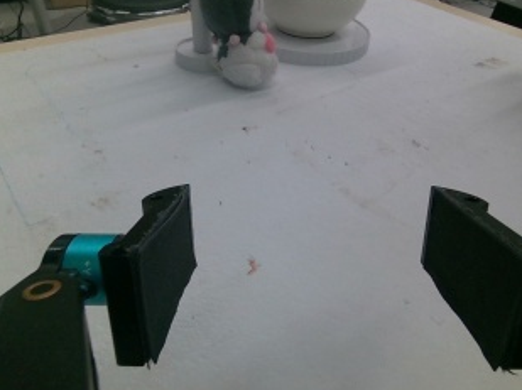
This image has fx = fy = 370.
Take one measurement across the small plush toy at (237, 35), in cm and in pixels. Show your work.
Real size ≈ 4.5 cm
Edge pixels: (219, 41), (266, 28)
Size in the image = sqrt((266 - 219)^2 + (41 - 28)^2) = 49 px
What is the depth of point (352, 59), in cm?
42.2
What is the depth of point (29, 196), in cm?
23.2
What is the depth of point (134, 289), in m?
0.070
